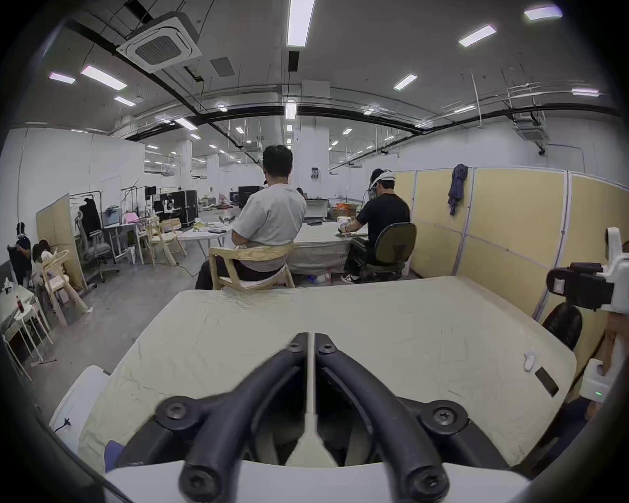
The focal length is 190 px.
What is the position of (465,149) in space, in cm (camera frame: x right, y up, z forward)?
(521.6, 351.5, 460.2)

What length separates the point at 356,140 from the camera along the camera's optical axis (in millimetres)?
7127

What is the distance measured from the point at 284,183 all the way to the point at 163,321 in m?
1.02

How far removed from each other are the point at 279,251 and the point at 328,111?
5870mm

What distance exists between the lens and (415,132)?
18.707ft

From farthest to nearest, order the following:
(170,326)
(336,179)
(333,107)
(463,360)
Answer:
(336,179), (333,107), (170,326), (463,360)

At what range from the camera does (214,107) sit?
4.53m

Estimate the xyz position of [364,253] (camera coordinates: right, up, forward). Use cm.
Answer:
(43.8, -1.4, 164.7)

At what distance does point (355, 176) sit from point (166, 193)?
6820mm

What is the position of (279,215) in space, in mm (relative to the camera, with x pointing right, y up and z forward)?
(-197, 200, 1043)

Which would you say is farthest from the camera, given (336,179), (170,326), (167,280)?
(336,179)

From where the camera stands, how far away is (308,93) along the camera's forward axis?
16.872 ft

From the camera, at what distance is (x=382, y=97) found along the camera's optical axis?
5.72 meters

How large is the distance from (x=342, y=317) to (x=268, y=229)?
2.023 feet

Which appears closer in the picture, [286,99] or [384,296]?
[384,296]

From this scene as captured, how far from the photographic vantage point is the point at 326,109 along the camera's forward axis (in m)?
4.93

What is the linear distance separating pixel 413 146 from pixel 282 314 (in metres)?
9.41

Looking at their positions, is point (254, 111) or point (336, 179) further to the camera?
point (336, 179)

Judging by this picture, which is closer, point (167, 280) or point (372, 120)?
point (167, 280)

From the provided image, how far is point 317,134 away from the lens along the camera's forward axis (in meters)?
5.76

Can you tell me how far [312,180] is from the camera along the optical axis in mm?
6170

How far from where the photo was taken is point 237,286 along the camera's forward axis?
3.650 ft

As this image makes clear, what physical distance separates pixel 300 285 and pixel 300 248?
1.358 feet
